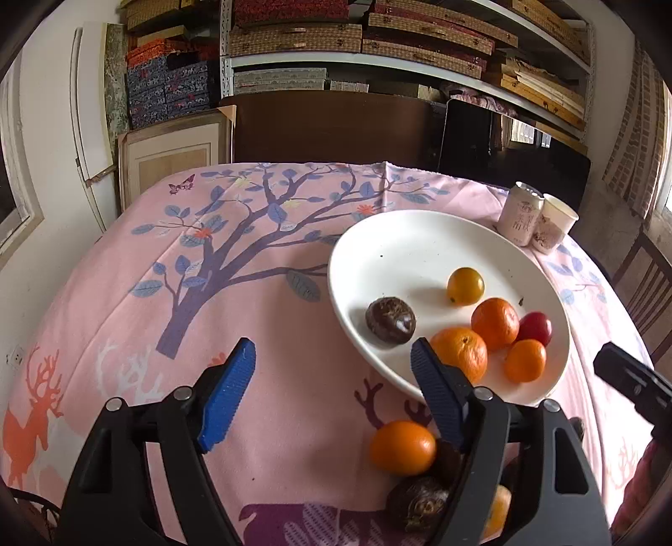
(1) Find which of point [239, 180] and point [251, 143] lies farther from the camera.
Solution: point [251, 143]
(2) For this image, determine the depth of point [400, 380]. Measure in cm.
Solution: 14.2
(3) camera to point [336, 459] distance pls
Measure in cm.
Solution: 13.5
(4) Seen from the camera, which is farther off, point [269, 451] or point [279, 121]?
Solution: point [279, 121]
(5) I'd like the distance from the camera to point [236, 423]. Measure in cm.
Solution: 14.7
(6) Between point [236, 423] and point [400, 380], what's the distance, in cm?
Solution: 11.3
